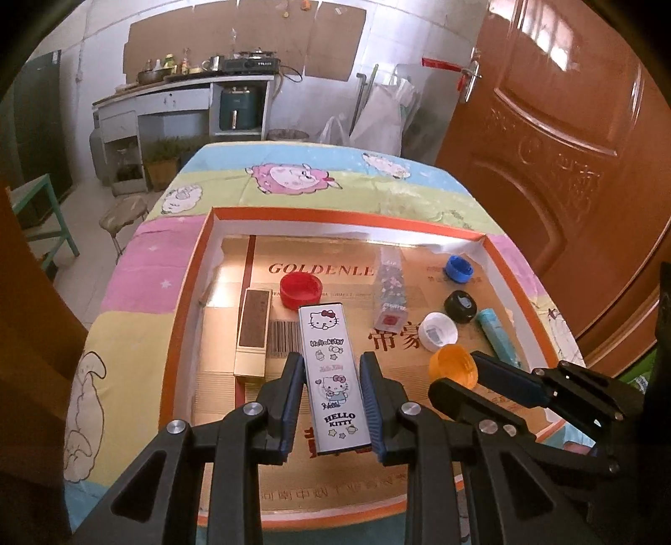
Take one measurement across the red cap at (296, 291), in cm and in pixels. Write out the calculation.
Real size ≈ 3.0 cm
Edges: (279, 291), (322, 291)
Apparent size = 322 - 279 = 43 px
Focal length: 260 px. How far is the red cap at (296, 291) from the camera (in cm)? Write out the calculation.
Depth = focal length × real size / apparent size = 260 × 3.0 / 43 = 18.1 cm
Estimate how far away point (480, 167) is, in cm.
67.0
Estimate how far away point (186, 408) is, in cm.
12.2
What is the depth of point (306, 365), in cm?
11.9
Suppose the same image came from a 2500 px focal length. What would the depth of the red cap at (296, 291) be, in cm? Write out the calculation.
Depth = focal length × real size / apparent size = 2500 × 3.0 / 43 = 174.4 cm
